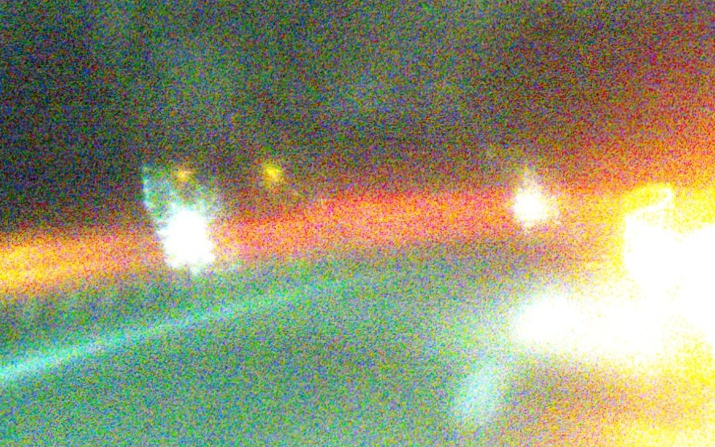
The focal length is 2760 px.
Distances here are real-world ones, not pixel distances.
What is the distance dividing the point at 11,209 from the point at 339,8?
21.3 metres

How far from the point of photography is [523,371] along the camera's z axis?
76.4 ft

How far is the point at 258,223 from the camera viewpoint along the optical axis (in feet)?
118

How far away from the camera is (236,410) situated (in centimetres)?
1975

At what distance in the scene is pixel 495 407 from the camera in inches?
765

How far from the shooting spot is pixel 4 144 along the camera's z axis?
4317 centimetres

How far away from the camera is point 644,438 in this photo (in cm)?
1706

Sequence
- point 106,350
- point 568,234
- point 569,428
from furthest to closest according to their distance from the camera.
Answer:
point 568,234 → point 106,350 → point 569,428

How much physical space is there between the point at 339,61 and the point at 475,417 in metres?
45.3

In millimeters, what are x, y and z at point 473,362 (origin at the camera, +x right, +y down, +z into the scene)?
(1042, 1250, 24900)

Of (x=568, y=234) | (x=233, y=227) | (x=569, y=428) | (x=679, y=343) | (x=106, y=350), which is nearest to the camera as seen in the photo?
(x=679, y=343)

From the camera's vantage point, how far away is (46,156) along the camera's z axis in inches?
1709

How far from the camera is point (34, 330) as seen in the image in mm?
26827

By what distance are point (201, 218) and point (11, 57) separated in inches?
332

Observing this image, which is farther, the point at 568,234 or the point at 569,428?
the point at 568,234

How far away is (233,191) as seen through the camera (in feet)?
119

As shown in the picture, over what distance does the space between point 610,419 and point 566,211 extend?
152 feet

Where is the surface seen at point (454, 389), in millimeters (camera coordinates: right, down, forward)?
(747, 1262, 21111)

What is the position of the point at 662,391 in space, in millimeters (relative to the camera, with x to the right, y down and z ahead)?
(1824, 996, 16534)

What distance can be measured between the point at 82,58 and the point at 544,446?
2708 cm

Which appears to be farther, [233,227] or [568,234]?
[568,234]

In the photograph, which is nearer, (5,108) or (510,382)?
(510,382)

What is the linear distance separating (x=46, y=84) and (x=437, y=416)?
999 inches
